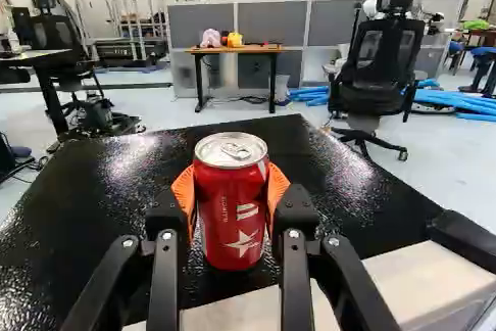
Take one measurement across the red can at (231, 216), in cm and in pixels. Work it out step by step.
Real size ~ 11.1 cm
Edge pixels: (231, 132), (231, 270)
Size in the image = 270 - 132 = 138 px
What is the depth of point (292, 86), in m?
3.274
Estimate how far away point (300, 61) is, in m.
3.130
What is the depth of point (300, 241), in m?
0.124
